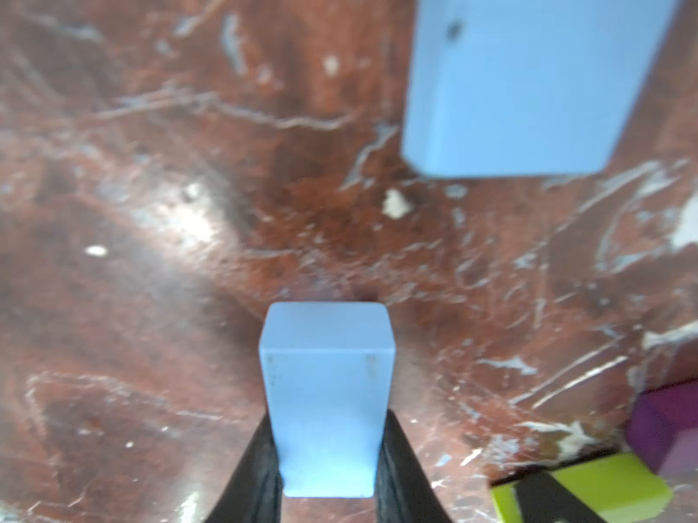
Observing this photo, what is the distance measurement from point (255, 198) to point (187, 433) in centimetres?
8.2

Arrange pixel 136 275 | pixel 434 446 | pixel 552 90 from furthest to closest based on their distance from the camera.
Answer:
pixel 434 446 > pixel 136 275 > pixel 552 90

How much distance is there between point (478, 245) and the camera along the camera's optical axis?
71mm

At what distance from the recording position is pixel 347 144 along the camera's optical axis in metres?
0.056

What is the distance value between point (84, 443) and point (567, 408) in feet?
0.547

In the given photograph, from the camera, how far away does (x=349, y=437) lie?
0.076 m

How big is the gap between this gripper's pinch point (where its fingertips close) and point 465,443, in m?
0.057

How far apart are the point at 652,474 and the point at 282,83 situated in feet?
0.595

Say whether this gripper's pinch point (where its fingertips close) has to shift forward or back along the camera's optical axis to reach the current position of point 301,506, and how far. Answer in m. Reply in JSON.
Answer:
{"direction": "forward", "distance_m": 0.033}

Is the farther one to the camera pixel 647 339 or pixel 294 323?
pixel 647 339

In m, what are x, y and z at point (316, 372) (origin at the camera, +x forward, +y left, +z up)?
(0.063, 0.007, -0.022)

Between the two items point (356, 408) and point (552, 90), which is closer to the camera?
point (552, 90)

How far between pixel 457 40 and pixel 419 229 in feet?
0.114

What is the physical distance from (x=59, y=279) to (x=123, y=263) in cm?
1.5

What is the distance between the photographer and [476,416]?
0.354 feet

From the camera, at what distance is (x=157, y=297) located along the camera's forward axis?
0.067 m

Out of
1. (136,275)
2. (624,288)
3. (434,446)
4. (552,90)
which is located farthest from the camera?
(434,446)

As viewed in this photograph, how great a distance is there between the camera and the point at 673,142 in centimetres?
6.5

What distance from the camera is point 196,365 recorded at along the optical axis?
0.261 ft

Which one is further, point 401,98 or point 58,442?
point 58,442

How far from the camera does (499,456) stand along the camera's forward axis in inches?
4.91

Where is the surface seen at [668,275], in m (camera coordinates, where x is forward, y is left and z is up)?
(0.084, -0.085, -0.003)

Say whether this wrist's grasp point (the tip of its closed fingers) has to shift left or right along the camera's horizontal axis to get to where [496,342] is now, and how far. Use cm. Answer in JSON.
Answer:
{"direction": "right", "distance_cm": 4.9}

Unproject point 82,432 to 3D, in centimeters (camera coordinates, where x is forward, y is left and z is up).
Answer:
(8.8, 8.5, -5.1)

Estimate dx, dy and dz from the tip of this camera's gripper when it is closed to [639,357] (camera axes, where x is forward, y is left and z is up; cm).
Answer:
(0.6, -10.0, 2.1)

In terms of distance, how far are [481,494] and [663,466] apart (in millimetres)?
67

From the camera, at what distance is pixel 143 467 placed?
101 mm
